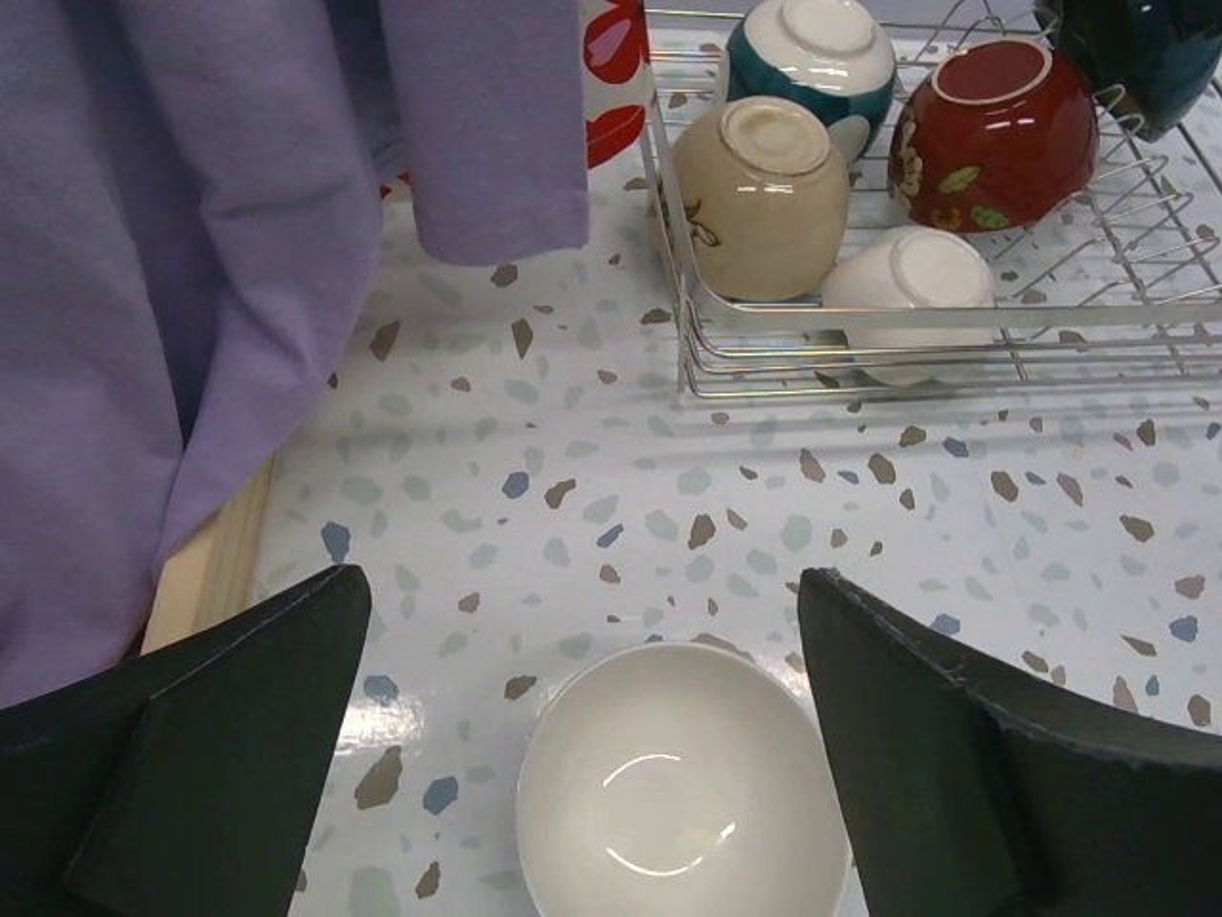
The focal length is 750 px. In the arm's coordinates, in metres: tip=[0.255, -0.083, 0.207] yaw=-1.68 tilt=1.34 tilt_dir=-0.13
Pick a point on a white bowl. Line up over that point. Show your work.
White bowl: at (676, 793)
Spot straight below the gripper: (556, 716)
Gap right in the picture ≈ 0.055 m
Gap up in the picture ≈ -0.020 m
Picture right, in the arm's axes = (cos(yaw), sin(yaw)) = (cos(-1.68), sin(-1.68)) = (-0.109, -0.994)
Picture up, in the arm's axes = (-sin(yaw), cos(yaw)) = (0.994, -0.109)
Move = gap right × picture right + gap up × picture up = 0.055 × (-0.109, -0.994) + (-0.020) × (0.994, -0.109) = (-0.026, -0.052) m
Goal = tip + move = (0.255, -0.083) + (-0.026, -0.052) = (0.229, -0.135) m
Distance to move = √((-0.026)² + (-0.052)²) = 0.058 m
Lined up before the move (within 0.02 m)? 0.058 ≥ 0.02, so no
